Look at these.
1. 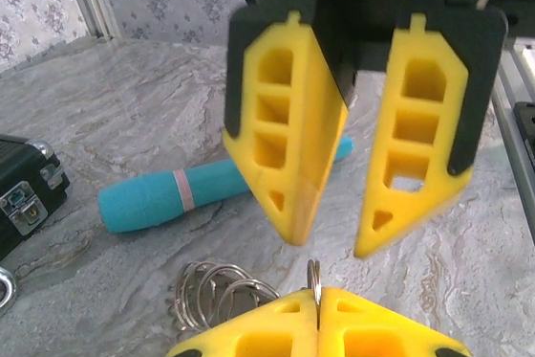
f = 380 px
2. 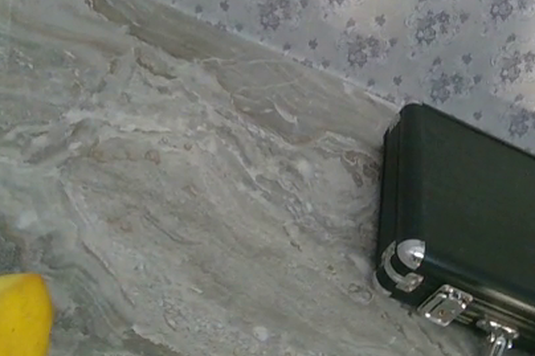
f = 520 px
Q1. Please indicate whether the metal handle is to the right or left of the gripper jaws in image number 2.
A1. right

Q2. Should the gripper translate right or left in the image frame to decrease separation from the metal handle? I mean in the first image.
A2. left

